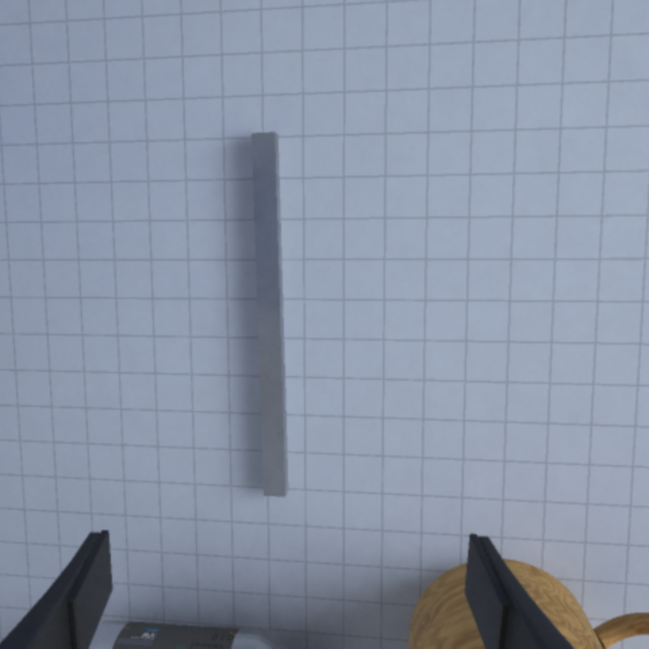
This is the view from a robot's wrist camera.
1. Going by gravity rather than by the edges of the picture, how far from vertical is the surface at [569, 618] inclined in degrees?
approximately 1°
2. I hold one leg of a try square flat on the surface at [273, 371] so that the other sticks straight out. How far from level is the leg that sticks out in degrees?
approximately 90°
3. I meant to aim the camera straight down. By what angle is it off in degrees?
approximately 10°
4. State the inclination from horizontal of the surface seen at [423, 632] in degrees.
approximately 89°
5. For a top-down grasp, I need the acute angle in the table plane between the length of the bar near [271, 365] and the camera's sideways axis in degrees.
approximately 89°
